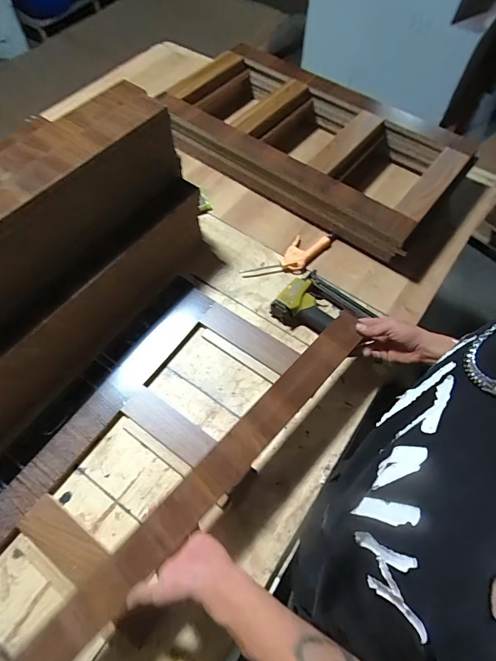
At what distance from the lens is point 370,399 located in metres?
0.701

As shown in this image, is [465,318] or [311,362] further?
[465,318]

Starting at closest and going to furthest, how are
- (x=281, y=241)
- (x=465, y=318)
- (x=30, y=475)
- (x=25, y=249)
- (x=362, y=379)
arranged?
1. (x=25, y=249)
2. (x=30, y=475)
3. (x=362, y=379)
4. (x=281, y=241)
5. (x=465, y=318)

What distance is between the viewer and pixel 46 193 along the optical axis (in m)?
0.533

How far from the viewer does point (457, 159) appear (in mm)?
864

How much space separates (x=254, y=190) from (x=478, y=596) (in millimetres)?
956

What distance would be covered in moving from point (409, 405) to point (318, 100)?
41.79 inches

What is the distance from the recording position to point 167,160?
0.695 metres

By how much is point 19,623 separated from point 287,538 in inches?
16.53

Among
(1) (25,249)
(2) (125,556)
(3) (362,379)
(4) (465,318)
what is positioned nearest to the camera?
(2) (125,556)

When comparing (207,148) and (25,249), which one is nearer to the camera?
(25,249)

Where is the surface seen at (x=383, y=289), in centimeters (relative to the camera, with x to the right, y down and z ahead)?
(30.9, -9.4, 82.2)

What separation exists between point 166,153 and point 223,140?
0.283m

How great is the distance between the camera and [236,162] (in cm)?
94.3

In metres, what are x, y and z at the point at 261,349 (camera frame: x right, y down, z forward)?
(0.027, 0.039, 0.728)

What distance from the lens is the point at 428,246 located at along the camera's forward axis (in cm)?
92.3

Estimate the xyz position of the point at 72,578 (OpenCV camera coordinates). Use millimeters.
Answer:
(-268, 379, 550)

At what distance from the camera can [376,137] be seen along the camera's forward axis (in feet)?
3.106

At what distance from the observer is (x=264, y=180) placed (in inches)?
36.84

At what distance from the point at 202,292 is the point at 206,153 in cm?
42.7

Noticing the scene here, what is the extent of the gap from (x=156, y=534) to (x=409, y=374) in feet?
1.744

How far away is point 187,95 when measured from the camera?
1032 mm
